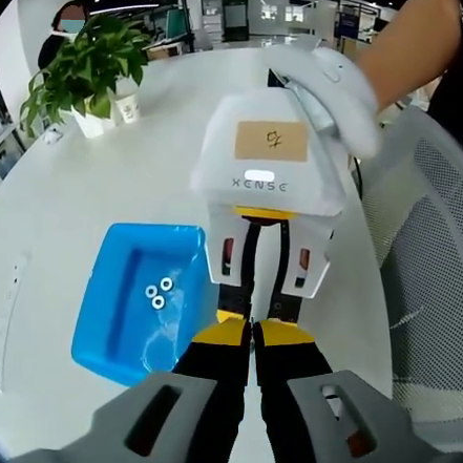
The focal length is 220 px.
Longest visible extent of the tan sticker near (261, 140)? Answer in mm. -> Estimated 25 millimeters.
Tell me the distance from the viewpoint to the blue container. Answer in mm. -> Roughly 191 millimeters.
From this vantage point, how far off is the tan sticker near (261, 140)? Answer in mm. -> The camera is 74 millimeters from the tan sticker near (261, 140).
